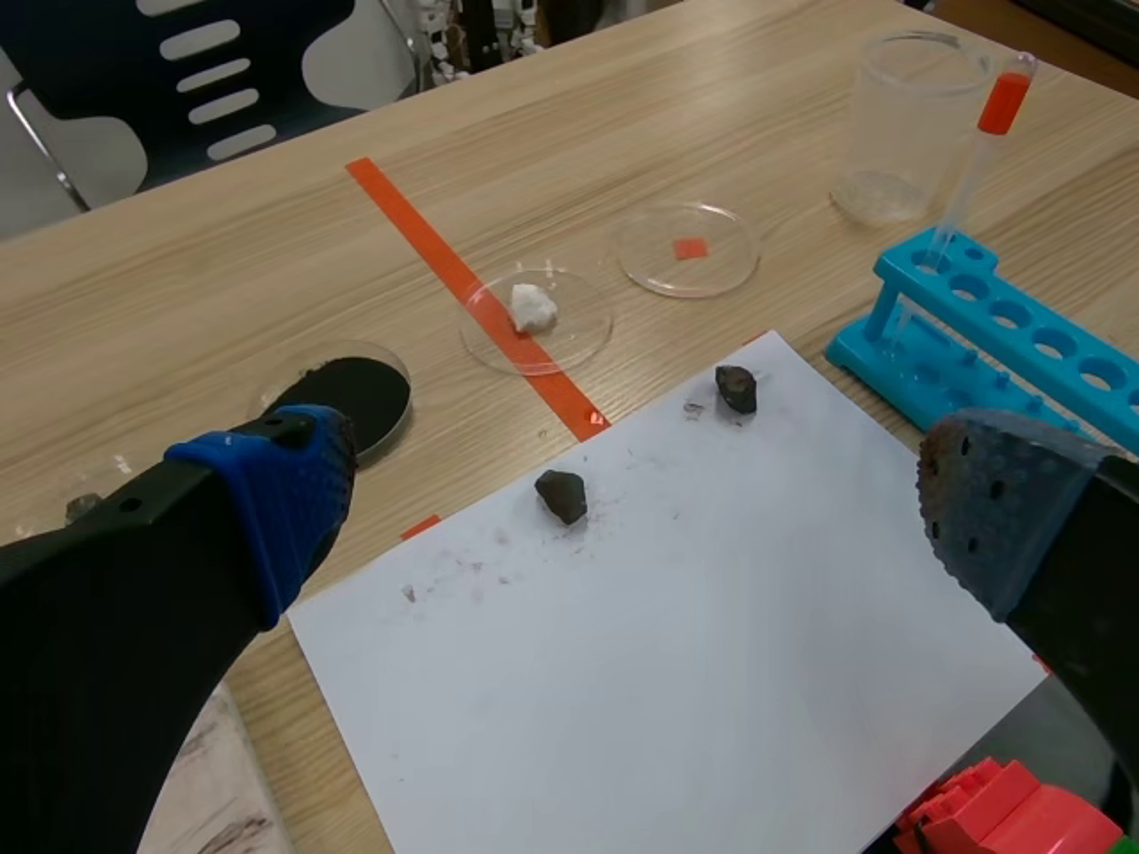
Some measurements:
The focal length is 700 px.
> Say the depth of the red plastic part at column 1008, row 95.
around 26.6 cm
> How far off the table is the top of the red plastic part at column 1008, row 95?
around 15.9 cm
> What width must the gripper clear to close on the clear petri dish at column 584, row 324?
around 9.1 cm
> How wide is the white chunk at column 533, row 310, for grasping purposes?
around 2.6 cm
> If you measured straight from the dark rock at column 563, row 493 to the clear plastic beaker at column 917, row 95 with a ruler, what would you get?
around 31.2 cm
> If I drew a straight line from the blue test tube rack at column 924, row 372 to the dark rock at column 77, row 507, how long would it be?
around 42.7 cm
